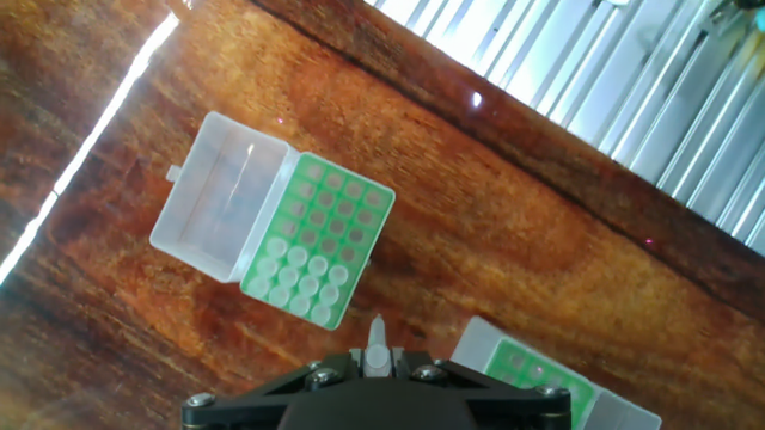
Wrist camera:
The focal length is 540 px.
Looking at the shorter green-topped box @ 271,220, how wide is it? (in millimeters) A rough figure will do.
118 millimetres.
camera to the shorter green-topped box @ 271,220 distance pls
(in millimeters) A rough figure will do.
433 millimetres.
